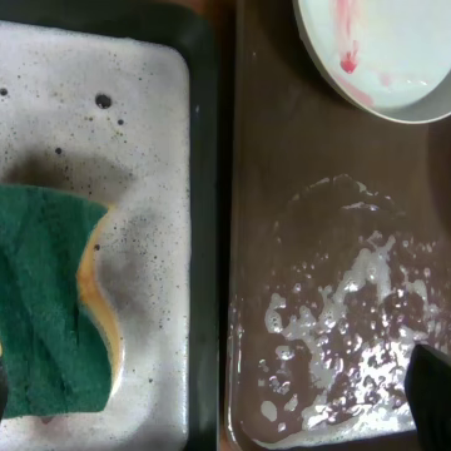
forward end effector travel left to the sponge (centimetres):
9.6
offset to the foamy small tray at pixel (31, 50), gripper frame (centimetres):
left by 10.3 / up by 6.1 / forward by 18.3
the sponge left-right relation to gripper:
left
